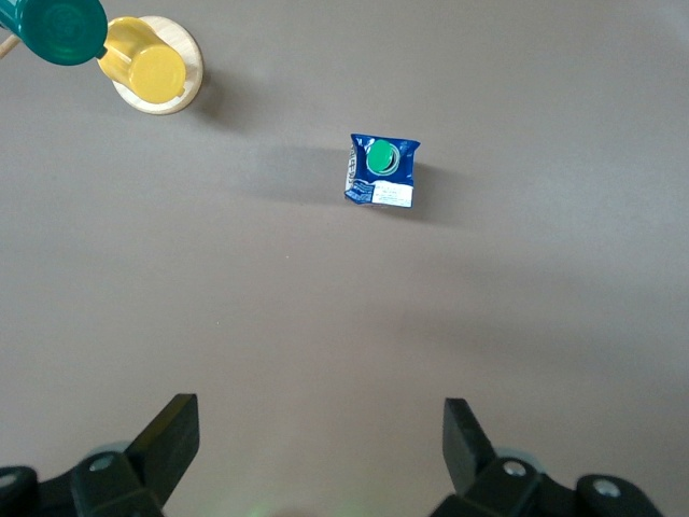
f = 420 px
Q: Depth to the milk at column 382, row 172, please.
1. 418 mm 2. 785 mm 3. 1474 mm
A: 1.
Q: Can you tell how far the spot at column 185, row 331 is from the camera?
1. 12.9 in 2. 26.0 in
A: 2.
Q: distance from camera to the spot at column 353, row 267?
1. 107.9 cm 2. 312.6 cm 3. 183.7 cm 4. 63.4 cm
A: 4.
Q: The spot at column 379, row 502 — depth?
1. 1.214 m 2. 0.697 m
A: 2.
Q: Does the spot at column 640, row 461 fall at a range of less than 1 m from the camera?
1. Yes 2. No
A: 1.
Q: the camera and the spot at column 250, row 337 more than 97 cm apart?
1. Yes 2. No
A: 2.
